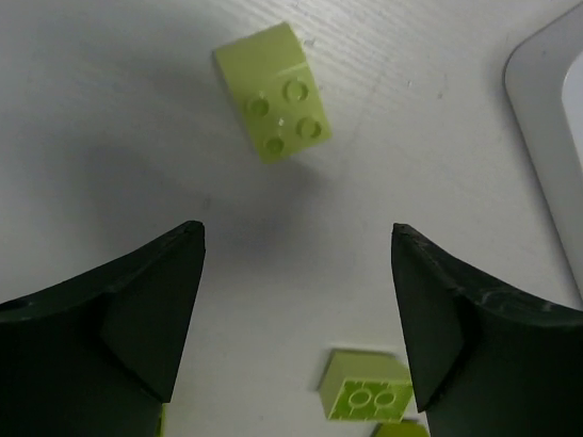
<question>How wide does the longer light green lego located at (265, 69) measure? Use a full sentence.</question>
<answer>Measured across, the longer light green lego located at (265, 69) comes to 3.1 cm.</answer>
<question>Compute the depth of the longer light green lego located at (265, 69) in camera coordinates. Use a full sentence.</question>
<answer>Seen from the camera, the longer light green lego located at (265, 69) lies at a depth of 15.8 cm.</answer>
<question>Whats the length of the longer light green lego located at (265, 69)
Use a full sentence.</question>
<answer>Measured end to end, the longer light green lego located at (265, 69) is approximately 4.9 cm.</answer>
